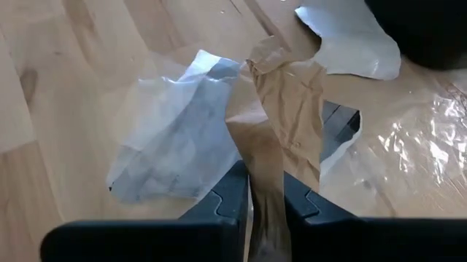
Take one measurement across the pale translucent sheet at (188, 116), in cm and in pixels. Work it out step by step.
Real size ≈ 10.6 cm
Edges: (163, 197), (209, 53)
Size in the image = √((209 - 163)² + (197 - 53)²) = 151 px
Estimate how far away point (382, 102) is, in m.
0.173
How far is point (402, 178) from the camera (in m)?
0.154
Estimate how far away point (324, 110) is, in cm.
16.2
